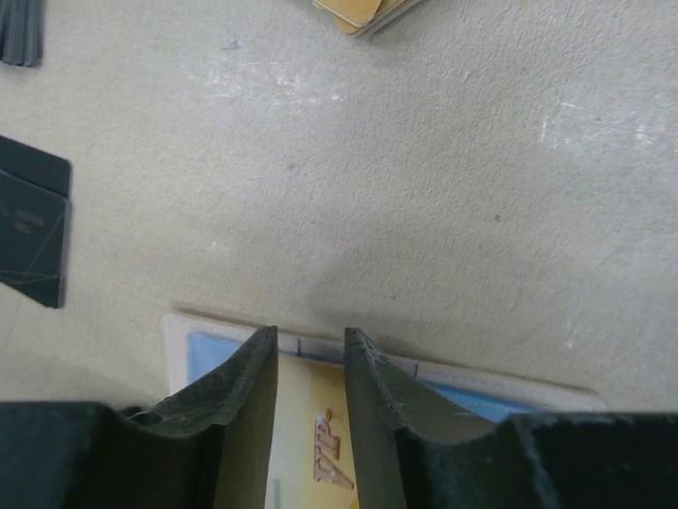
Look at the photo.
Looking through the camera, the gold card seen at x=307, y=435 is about 6.7 in away.
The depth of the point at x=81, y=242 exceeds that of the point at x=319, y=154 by 1.5 in.
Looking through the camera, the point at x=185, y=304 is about 7.2 in away.
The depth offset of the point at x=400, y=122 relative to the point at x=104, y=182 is -1.4 in.
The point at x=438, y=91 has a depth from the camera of 5.4 in.
